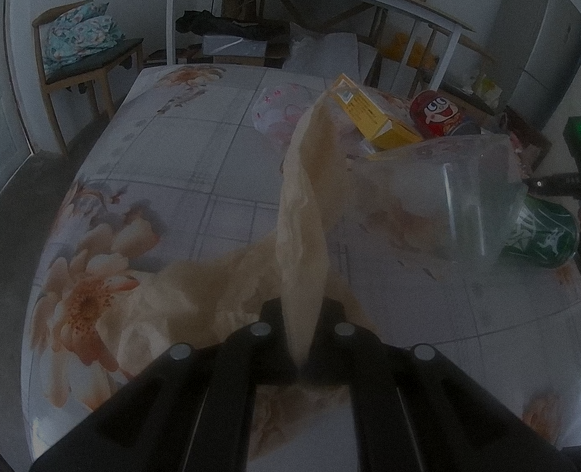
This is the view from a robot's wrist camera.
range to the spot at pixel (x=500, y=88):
115cm
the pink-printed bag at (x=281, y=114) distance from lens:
20cm
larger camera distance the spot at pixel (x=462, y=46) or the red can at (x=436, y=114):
the spot at pixel (x=462, y=46)
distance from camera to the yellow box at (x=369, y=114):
23cm
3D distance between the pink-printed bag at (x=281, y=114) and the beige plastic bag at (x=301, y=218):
15cm
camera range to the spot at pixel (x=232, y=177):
19cm
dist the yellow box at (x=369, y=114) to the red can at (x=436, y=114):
11cm
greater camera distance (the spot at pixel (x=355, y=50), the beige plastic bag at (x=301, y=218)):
the spot at pixel (x=355, y=50)
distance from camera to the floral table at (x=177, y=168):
19cm
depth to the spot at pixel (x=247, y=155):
21cm
